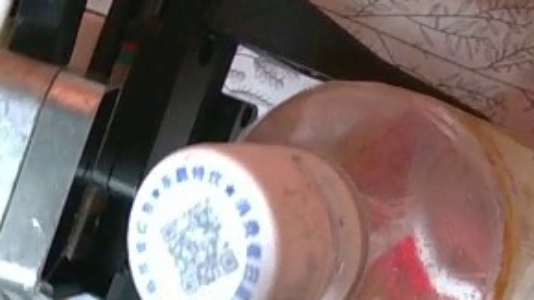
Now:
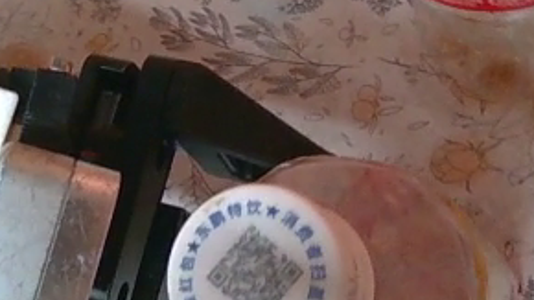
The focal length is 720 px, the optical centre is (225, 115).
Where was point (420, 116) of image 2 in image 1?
out of view
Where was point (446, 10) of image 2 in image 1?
out of view
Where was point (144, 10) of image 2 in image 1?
out of view
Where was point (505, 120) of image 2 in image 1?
out of view
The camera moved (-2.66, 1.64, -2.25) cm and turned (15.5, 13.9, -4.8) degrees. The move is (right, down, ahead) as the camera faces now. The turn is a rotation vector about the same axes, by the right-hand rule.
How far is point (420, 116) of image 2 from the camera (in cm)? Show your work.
Match in image 1: out of view, so can't triangulate
Depth ≈ 29.6 cm
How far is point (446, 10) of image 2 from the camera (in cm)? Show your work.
Match in image 1: out of view, so can't triangulate
Depth ≈ 19.8 cm
